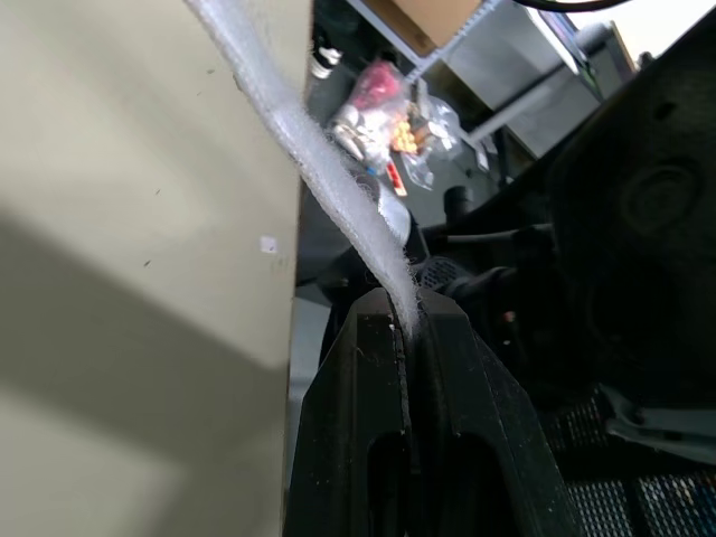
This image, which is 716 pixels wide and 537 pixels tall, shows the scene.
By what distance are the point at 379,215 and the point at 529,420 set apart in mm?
38

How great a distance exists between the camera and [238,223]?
11.0cm

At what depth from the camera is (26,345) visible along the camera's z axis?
70 mm

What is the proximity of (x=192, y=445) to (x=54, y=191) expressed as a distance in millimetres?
55

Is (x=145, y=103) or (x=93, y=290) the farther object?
(x=145, y=103)

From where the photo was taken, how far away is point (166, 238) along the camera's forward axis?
95 millimetres

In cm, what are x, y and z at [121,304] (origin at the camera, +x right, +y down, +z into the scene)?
(-4.6, 0.7, 8.3)

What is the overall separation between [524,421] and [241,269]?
0.231 feet

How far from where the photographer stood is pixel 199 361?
8.9cm

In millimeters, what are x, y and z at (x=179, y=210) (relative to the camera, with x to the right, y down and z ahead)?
(-41, -13, 100)

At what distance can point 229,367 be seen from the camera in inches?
3.64

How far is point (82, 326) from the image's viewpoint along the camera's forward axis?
0.08 m

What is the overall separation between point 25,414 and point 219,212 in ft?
0.19

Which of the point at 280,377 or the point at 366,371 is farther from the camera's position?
the point at 280,377

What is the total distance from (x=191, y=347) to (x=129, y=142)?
0.05 metres

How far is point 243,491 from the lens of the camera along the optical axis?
8.3 cm

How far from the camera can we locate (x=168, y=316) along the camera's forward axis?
0.09m

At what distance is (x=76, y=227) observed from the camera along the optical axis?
83 millimetres

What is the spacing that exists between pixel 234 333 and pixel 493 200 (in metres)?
0.47

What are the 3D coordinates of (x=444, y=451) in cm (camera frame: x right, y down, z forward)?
(1.2, 2.5, 6.0)

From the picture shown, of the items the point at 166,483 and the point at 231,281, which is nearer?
the point at 166,483
